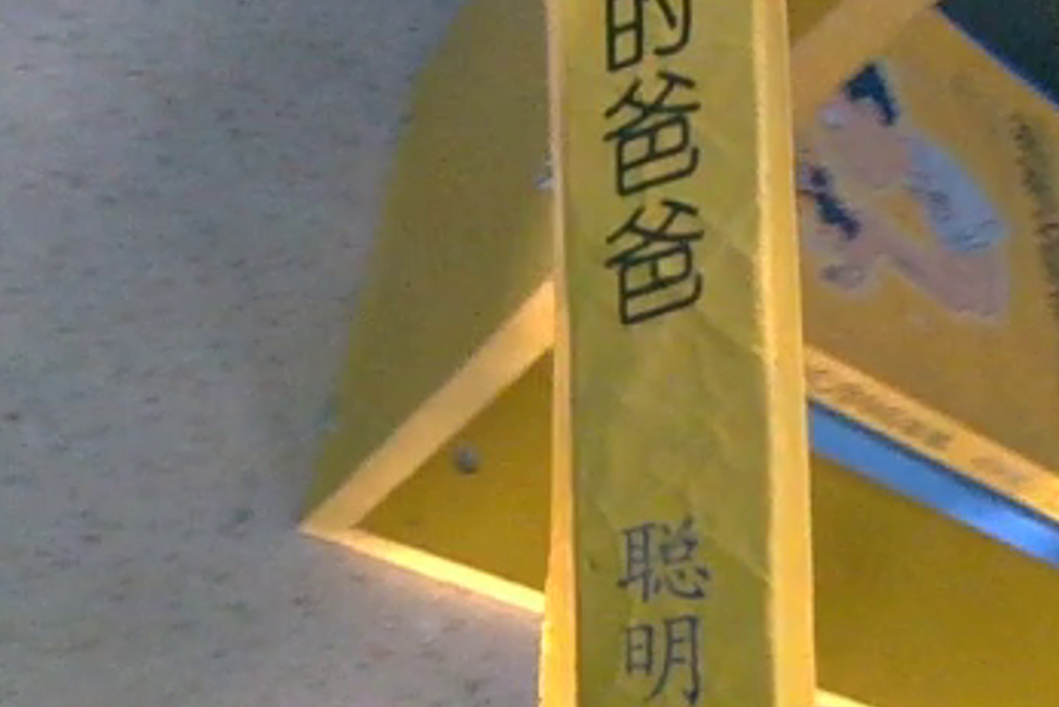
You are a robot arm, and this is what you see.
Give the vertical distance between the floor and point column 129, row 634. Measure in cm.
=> approximately 0.0 cm
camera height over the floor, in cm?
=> approximately 32.0 cm
